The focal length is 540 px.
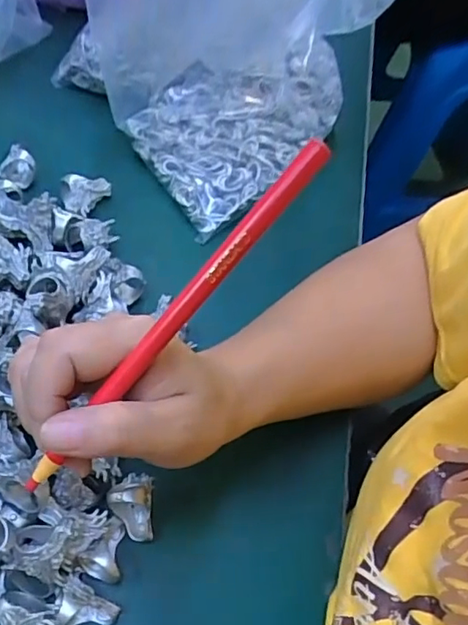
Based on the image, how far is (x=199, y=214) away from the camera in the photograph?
1.407 ft

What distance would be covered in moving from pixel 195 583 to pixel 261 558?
4.3 centimetres

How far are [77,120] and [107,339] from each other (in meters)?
0.329

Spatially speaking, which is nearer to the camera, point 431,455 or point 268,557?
point 431,455

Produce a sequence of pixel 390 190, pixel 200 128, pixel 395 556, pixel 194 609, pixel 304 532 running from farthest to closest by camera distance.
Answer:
1. pixel 390 190
2. pixel 200 128
3. pixel 304 532
4. pixel 194 609
5. pixel 395 556

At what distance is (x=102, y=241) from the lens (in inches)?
15.58

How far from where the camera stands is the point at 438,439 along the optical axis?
25.4 cm

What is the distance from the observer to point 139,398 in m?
0.217

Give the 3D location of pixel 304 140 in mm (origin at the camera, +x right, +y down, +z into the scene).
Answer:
(45, -116, 451)

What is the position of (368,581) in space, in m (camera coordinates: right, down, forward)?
(0.064, 0.128, 0.248)

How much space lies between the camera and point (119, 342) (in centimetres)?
20.8

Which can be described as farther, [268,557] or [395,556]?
[268,557]

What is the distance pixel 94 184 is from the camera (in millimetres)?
419

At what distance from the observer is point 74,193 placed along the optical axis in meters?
0.413

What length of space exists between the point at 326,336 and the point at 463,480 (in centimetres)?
9.9

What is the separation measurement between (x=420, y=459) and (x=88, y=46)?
398 mm

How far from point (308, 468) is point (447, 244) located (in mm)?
144

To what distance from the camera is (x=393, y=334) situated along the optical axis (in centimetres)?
32.3

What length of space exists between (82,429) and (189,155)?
0.288 meters

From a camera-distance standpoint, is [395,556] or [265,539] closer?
[395,556]

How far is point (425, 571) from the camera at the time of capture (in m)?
0.231

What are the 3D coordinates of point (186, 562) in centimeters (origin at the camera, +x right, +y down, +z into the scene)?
(-2.8, 15.1, 30.1)

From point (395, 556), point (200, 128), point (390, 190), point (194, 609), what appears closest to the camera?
point (395, 556)
